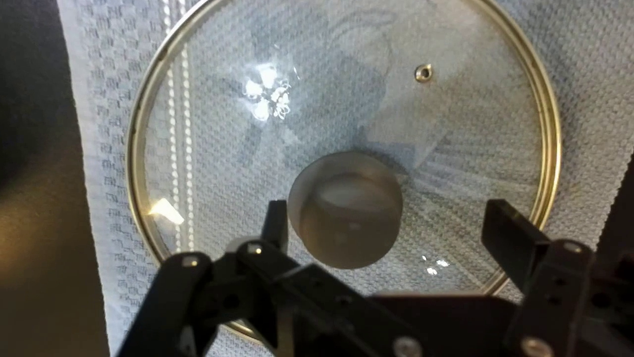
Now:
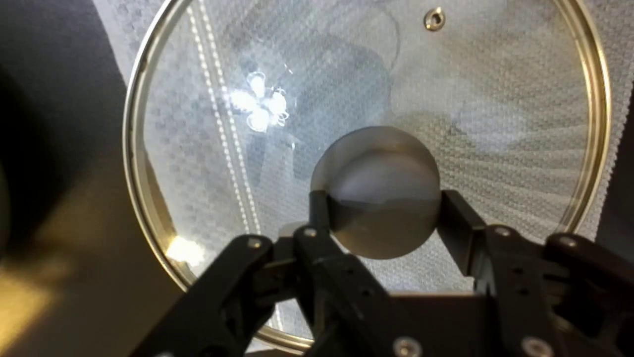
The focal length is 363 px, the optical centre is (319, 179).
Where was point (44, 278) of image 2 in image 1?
out of view
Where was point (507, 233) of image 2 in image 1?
on the gripper
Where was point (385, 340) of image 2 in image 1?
on the gripper
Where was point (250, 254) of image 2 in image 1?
on the gripper
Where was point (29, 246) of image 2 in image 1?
out of view
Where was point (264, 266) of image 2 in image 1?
on the gripper
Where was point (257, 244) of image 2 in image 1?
on the gripper
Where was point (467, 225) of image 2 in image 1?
on the gripper
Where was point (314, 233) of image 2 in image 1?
on the gripper
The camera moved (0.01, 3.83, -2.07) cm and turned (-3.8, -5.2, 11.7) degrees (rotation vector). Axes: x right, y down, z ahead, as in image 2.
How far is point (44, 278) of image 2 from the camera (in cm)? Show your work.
Match in image 1: out of view, so can't triangulate
Depth by eye ≈ 31.7 cm
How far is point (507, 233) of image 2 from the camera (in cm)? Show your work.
Match in image 1: it moves with the camera, so can't triangulate
Depth by eye ≈ 12.4 cm
